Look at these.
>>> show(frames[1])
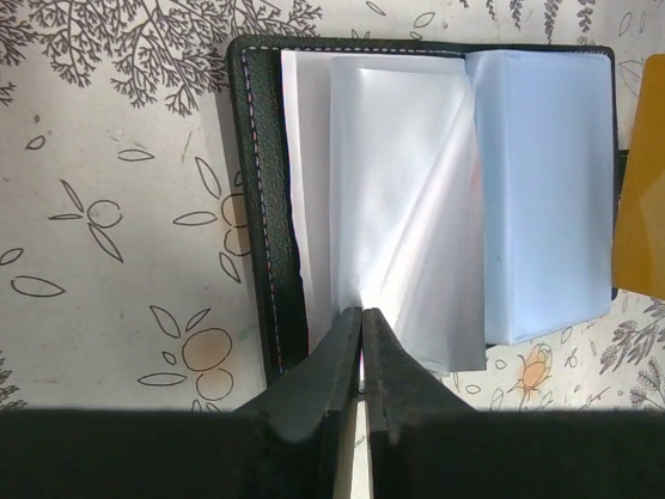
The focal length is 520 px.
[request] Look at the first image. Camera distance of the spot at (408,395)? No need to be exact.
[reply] ~8 centimetres.
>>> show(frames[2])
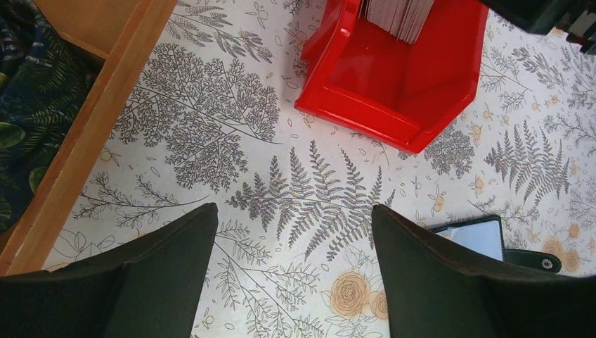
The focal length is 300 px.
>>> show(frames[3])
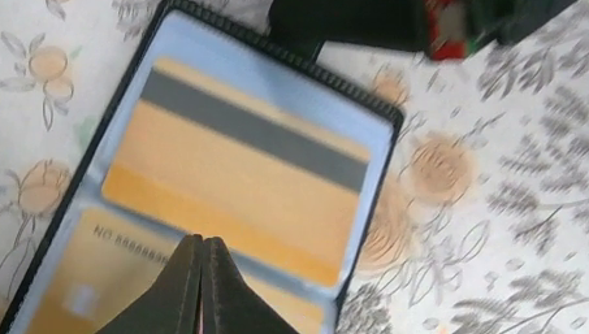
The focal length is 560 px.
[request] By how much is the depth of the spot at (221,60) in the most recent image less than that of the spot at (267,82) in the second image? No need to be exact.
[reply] 5 centimetres.
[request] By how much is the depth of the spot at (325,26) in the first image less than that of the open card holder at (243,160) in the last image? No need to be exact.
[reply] 5 centimetres.
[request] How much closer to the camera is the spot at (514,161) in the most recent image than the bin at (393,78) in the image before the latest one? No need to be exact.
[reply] 4 centimetres.
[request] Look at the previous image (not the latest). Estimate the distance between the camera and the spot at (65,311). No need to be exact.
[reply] ~5 centimetres.
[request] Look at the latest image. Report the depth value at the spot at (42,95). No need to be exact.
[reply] ~18 centimetres.
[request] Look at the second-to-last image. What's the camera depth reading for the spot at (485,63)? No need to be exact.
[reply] ~34 centimetres.
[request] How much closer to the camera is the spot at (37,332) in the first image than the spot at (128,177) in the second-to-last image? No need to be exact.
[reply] 9 centimetres.
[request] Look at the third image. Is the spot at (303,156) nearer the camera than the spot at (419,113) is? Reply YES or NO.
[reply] YES.
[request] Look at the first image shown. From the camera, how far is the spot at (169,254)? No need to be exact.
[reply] ~13 centimetres.
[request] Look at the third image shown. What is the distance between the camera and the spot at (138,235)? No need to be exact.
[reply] ~18 centimetres.
